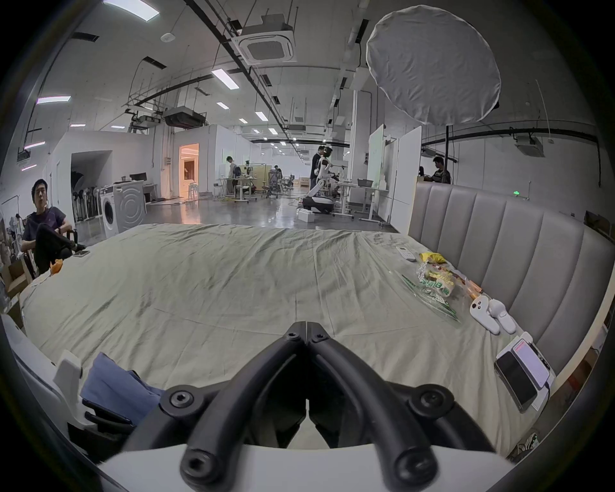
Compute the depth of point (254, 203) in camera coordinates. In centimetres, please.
513.9 centimetres
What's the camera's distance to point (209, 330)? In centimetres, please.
30.6 centimetres
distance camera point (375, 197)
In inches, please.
168.6 inches
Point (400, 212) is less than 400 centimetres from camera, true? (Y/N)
Y
